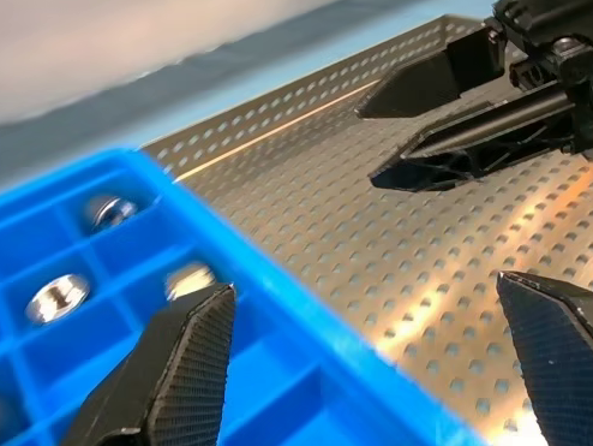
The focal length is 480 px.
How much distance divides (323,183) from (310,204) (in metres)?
0.031

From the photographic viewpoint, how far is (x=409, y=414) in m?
0.151

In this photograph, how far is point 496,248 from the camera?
1.008 feet

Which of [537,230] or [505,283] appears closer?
[505,283]

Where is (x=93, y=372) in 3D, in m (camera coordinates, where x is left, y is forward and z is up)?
(0.101, 0.238, -0.074)

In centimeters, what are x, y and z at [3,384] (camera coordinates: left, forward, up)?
(13.1, 21.6, -7.2)

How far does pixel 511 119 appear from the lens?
0.554 ft

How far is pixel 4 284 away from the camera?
243 millimetres

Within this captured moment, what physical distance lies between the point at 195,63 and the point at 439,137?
1.789 feet

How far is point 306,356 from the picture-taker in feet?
0.686

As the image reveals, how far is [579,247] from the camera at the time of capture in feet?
0.978

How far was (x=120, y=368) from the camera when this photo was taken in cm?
7.2

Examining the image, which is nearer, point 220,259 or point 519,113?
point 519,113

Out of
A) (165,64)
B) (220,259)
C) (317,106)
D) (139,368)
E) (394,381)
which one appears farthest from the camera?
(165,64)

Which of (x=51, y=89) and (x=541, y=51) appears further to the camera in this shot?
(x=51, y=89)

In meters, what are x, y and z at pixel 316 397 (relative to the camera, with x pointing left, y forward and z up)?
(-0.009, 0.211, -0.078)

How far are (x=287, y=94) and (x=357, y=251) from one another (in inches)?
8.95

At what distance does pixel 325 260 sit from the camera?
324mm

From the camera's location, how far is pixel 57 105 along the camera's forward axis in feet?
1.986

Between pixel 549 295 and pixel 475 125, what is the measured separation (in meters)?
0.104

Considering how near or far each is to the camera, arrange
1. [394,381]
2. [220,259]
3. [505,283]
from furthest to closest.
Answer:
[220,259], [394,381], [505,283]

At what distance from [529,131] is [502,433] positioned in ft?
0.458

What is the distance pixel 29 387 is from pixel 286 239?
18.7 cm
